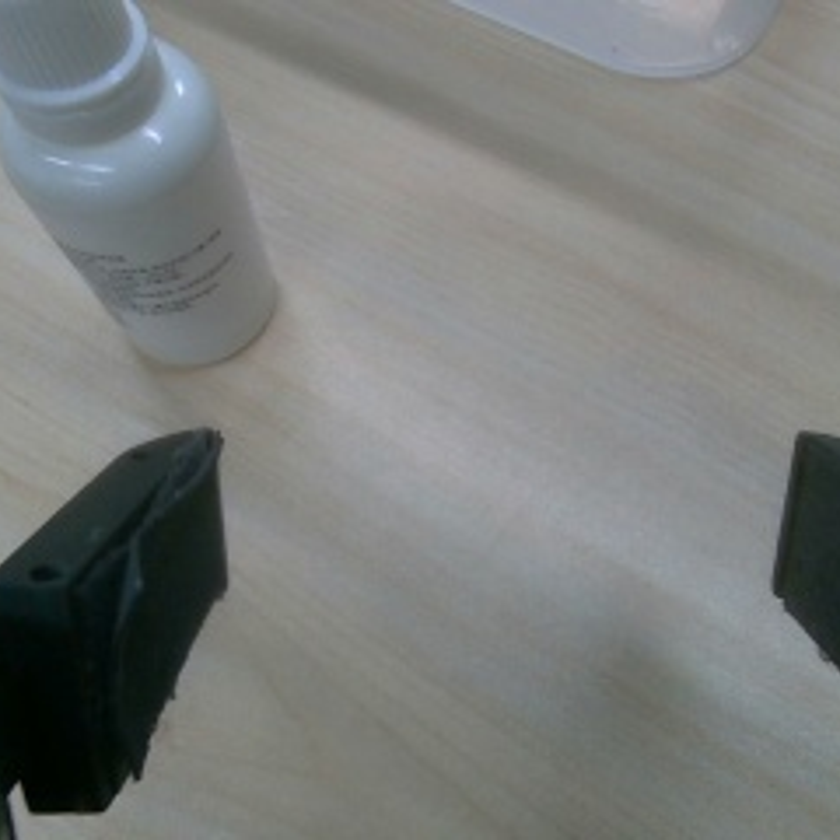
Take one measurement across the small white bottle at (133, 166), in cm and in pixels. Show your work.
True size ≈ 2.8 cm
Edges: (26, 201), (226, 137)
Size in the image = √((226 − 26)² + (201 − 137)²) = 210 px
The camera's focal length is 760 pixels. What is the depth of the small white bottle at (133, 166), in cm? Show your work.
Depth = focal length × true size ÷ size in the image = 760 × 2.8 ÷ 210 = 10.1 cm
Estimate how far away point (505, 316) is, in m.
0.15
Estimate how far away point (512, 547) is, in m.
0.13
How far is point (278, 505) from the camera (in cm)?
13.5
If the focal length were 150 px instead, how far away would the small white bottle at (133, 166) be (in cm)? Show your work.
Depth = focal length × true size ÷ size in the image = 150 × 2.8 ÷ 210 = 2.0 cm
